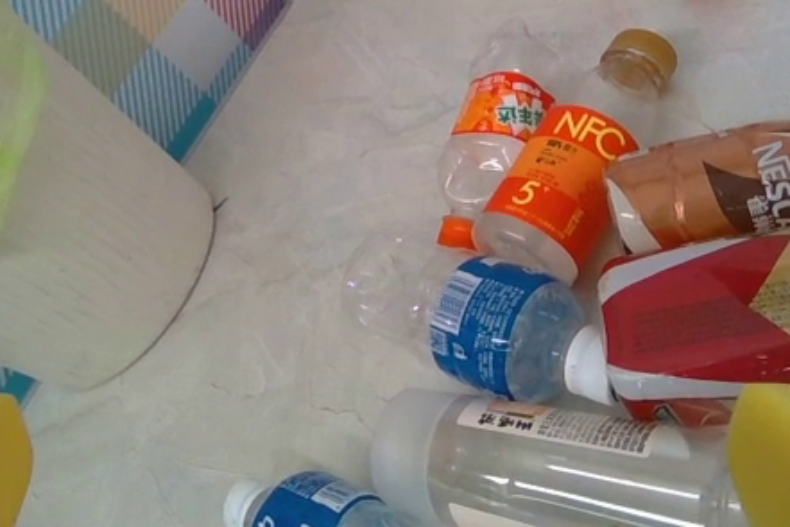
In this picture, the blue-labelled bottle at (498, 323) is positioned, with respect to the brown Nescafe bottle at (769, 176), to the left.
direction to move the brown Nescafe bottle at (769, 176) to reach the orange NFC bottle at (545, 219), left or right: left
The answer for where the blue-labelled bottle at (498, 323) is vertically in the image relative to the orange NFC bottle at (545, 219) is down.
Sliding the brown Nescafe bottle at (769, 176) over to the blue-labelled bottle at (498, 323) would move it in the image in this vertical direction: down.
